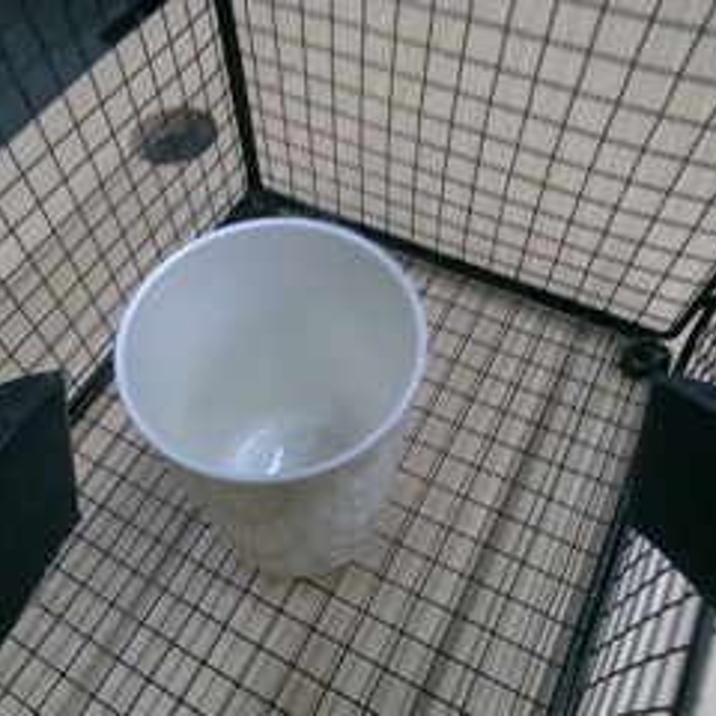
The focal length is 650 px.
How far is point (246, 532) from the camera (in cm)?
16.9
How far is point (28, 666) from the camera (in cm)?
21.6
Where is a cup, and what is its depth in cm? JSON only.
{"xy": [275, 389], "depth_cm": 23.9}
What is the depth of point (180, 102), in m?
0.380
